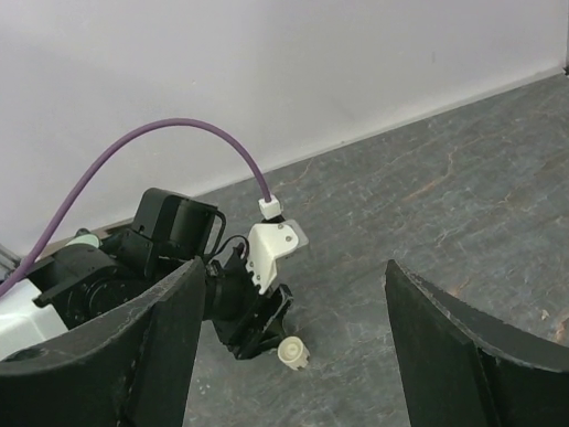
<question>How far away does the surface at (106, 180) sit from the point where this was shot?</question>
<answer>84.7cm</answer>
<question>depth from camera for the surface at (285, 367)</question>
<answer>52.9cm</answer>
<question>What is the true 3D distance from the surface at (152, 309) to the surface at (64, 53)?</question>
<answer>69.3cm</answer>
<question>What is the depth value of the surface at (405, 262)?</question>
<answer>55.4cm</answer>
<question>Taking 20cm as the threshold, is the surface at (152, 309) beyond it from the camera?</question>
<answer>Nope</answer>
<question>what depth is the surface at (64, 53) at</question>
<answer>66.3cm</answer>
